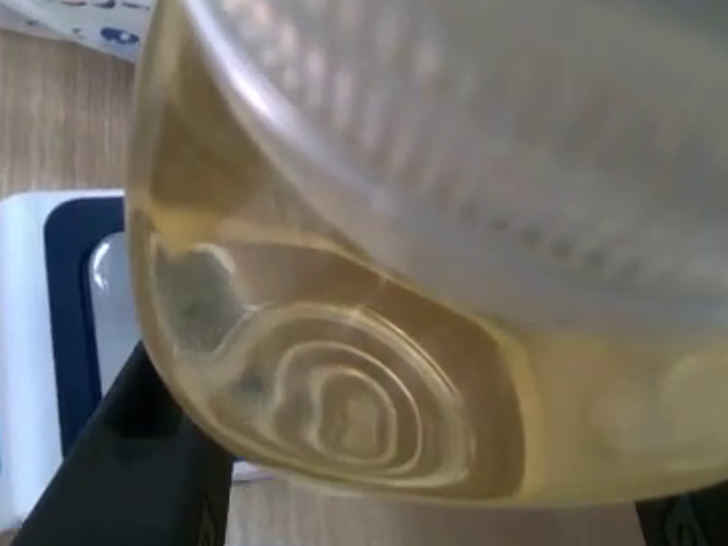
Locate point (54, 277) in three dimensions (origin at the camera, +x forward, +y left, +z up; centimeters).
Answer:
(18.5, 8.8, -0.1)

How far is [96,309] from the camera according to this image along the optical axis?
0.187m

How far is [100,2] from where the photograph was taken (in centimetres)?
22.7

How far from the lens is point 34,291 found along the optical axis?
0.182m

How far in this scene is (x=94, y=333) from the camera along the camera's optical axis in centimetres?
18.5

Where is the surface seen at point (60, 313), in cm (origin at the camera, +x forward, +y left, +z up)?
(18.2, 8.5, -1.2)

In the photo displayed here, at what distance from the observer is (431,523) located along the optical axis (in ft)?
0.954

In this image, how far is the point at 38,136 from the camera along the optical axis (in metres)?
0.258

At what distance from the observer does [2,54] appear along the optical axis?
261mm

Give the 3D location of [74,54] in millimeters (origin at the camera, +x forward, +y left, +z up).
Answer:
(279, 124, 94)

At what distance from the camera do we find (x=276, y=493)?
256 millimetres

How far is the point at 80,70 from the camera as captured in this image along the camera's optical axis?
277 mm
